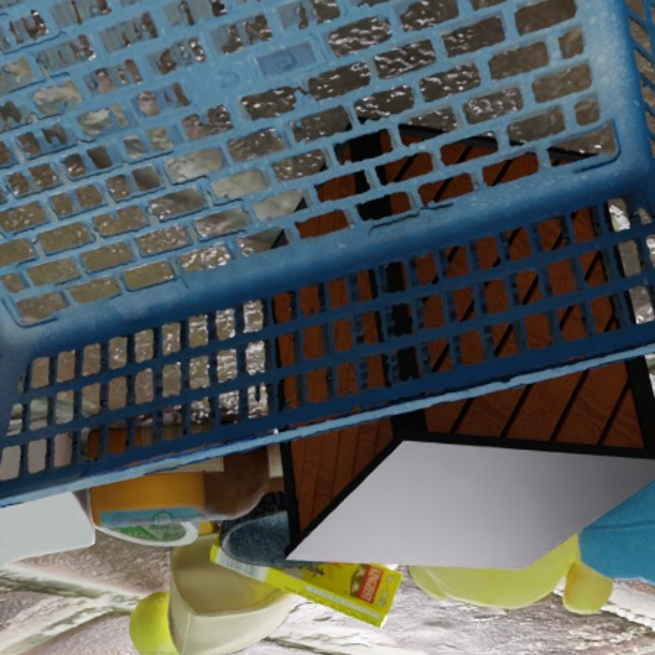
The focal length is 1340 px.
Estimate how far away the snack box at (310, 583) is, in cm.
105.5
